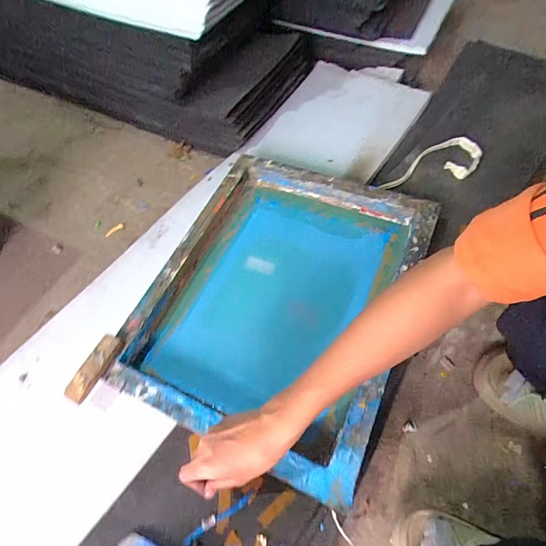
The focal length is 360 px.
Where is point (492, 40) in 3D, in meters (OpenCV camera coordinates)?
(0.570, -0.602, 0.981)

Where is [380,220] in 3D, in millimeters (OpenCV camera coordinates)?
(183, -88, 620)

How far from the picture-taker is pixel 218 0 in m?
0.629

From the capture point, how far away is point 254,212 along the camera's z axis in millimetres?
645

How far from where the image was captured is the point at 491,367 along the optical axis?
1.709ft

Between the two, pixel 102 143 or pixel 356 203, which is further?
pixel 102 143

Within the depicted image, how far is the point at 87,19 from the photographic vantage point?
737mm

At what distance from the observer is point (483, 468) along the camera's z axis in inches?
18.98

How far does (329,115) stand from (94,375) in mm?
727

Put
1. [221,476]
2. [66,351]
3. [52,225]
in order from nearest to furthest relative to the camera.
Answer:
[221,476]
[66,351]
[52,225]

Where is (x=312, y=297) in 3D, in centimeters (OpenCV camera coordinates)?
(6.2, 4.0, 56.5)

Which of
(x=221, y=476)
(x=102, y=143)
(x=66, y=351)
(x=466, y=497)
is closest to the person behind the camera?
(x=221, y=476)

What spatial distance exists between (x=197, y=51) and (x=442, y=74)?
0.669m

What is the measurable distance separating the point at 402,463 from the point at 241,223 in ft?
1.464

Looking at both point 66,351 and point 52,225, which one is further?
point 52,225

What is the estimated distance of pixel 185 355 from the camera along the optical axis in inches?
19.61

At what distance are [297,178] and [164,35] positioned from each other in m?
0.364

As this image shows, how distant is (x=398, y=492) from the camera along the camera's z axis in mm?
465

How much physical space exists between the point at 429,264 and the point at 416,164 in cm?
43.5

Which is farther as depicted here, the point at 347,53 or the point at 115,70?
the point at 347,53

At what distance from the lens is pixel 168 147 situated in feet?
2.657

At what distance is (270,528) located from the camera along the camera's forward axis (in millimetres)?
392

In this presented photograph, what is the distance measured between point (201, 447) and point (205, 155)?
666mm
